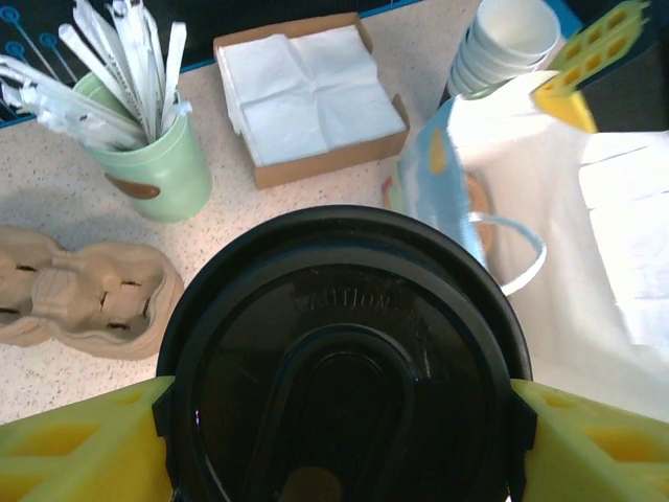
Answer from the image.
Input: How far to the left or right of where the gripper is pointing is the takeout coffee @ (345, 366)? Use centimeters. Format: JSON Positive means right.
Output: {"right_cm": 0.1}
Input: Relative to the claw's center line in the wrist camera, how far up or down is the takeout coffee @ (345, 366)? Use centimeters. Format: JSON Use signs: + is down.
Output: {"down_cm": -1.2}
